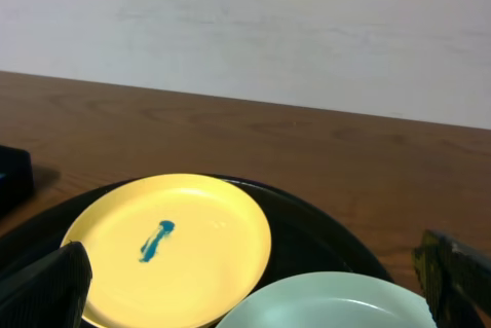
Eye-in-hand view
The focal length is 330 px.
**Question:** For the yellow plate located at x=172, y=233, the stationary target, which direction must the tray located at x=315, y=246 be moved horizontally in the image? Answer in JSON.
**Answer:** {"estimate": "left"}

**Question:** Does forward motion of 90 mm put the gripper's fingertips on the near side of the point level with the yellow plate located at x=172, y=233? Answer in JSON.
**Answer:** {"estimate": true}

